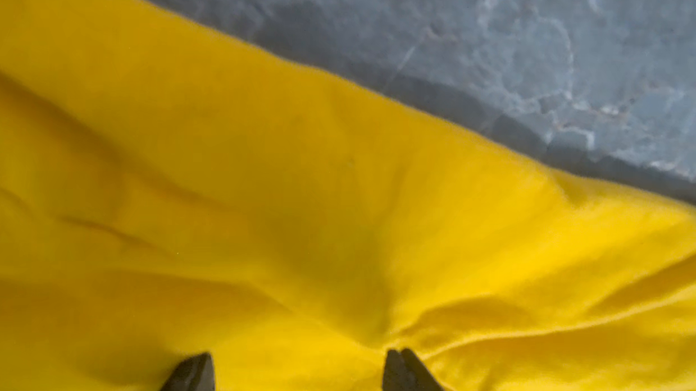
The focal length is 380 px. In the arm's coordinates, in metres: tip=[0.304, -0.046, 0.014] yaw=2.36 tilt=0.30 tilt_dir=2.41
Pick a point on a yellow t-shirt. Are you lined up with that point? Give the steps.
Yellow t-shirt: pixel (67, 194)
Going straight down, the gripper lands at: (293, 346)
Gap right in the picture ≈ -0.042 m
Gap up in the picture ≈ 0.048 m
Picture right, in the arm's axes = (cos(yaw), sin(yaw)) = (cos(2.36), sin(2.36)) = (-0.710, 0.704)
Picture up, in the arm's axes = (-sin(yaw), cos(yaw)) = (-0.704, -0.710)
Move = gap right · picture right + gap up · picture up = -0.042 · (-0.710, 0.704) + 0.048 · (-0.704, -0.710) = (-0.004, -0.064) m
New position = tip + move = (0.304, -0.046) + (-0.004, -0.064) = (0.300, -0.110) m
Distance to move = √((-0.004)² + (-0.064)²) = 0.064 m
Lined up (within 0.02 m)? 0.064 ≥ 0.02, so no
